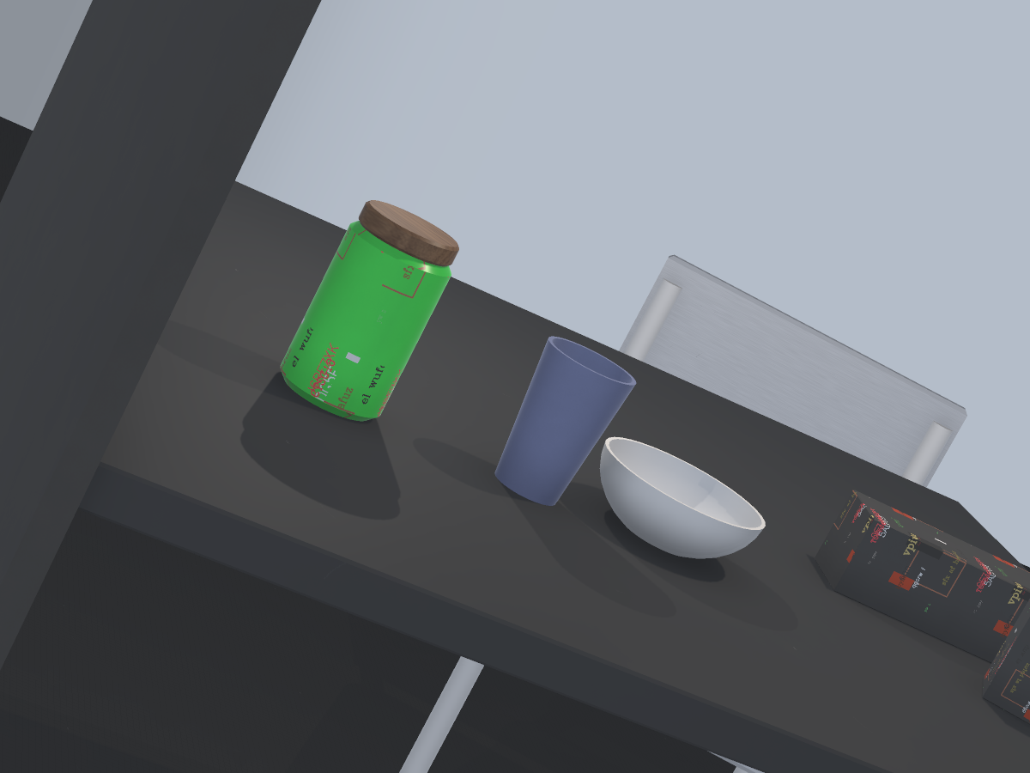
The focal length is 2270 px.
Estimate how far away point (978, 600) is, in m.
1.762
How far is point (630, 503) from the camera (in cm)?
159.2
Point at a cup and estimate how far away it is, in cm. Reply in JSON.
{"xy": [560, 419], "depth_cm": 155.3}
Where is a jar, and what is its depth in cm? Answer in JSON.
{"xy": [369, 312], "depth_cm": 151.2}
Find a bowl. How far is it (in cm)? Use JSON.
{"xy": [669, 514], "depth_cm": 157.8}
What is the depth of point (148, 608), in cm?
330.7
